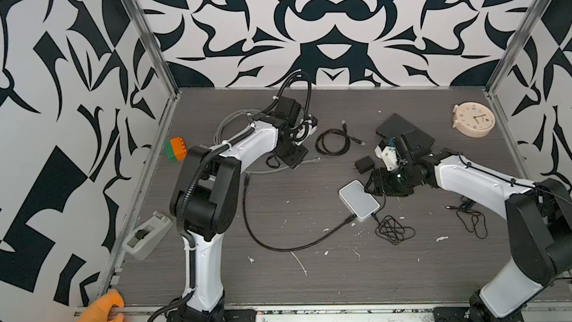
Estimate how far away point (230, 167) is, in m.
0.538
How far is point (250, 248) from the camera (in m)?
0.879
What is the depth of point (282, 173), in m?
1.023
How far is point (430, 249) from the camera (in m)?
0.873
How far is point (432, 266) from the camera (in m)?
0.844
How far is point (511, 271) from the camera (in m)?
0.557
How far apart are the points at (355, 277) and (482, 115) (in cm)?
68.2
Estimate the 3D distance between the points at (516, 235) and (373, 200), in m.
0.470
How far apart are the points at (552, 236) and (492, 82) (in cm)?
90.4
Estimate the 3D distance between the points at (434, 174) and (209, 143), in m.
0.703
